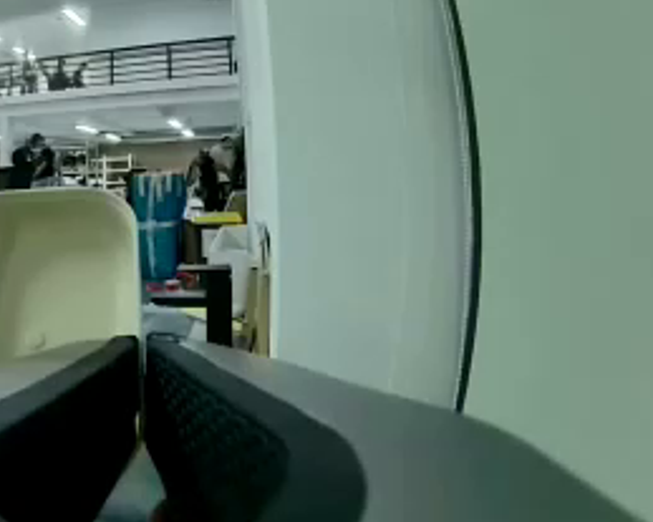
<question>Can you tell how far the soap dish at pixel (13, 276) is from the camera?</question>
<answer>~0.113 m</answer>
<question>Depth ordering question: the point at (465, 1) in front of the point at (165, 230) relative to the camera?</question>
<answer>yep</answer>
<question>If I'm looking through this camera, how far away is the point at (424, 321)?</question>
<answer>~0.532 m</answer>
